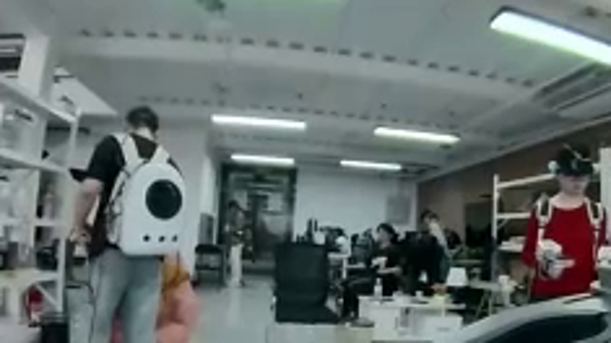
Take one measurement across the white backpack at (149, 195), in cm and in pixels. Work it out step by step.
Physical size ≈ 32.9 cm
Edges: (114, 192), (186, 200)
Size in pixels = √((186 - 114)² + (200 - 192)²) = 72 px
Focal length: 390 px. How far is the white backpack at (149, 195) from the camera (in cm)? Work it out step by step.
Distance = focal length · physical size / size in pixels = 390 · 32.9 / 72 = 178.2 cm
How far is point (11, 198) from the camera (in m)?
2.216
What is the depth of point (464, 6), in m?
2.865
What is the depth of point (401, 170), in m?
5.626
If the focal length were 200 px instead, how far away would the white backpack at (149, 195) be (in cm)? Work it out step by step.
Distance = focal length · physical size / size in pixels = 200 · 32.9 / 72 = 91.4 cm
